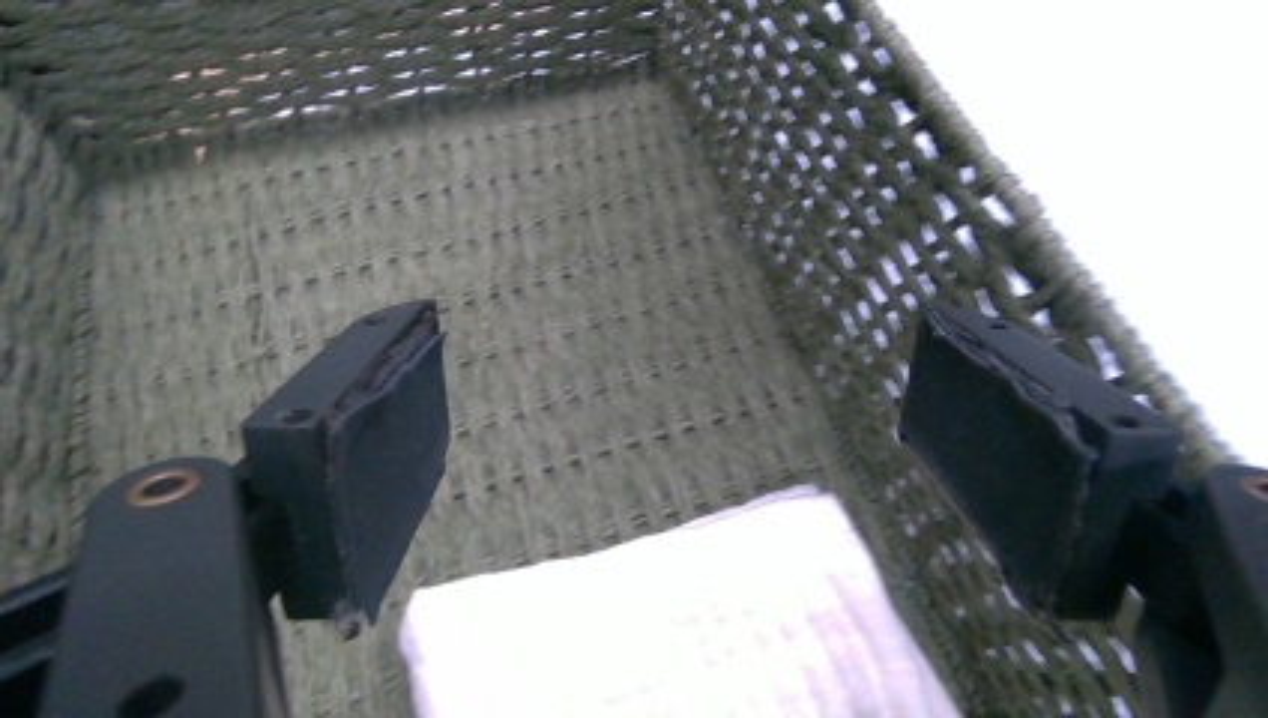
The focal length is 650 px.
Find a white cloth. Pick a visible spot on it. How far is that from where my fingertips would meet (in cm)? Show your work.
Where the fingertips would meet: at (662, 331), depth ≈ 10.8 cm
White cloth: at (725, 620), depth ≈ 18.4 cm
Ahead = object depth − fingertip depth = 18.4 − 10.8 = 7.6 cm
Right of the fingertips ≈ 2.1 cm
Down from the fingertips ≈ 7.9 cm
Total distance = √(ahead² + right² + down²) = √(7.6² + 2.1² + 7.9²) = 11.2 cm
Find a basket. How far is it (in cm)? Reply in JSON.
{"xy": [680, 186], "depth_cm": 28.2}
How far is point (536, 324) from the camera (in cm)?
24.7
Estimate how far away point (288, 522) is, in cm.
7.3
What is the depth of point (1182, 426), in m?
0.11
